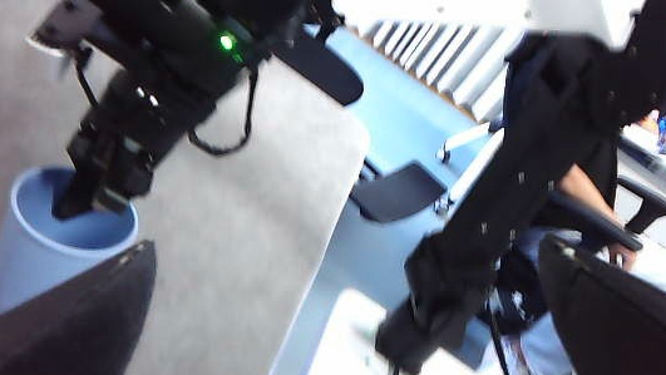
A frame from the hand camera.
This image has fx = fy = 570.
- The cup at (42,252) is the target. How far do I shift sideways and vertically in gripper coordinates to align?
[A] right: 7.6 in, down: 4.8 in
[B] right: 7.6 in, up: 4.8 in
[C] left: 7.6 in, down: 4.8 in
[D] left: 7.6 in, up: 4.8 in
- [C]
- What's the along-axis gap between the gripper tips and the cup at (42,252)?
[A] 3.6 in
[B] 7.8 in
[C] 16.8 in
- [B]
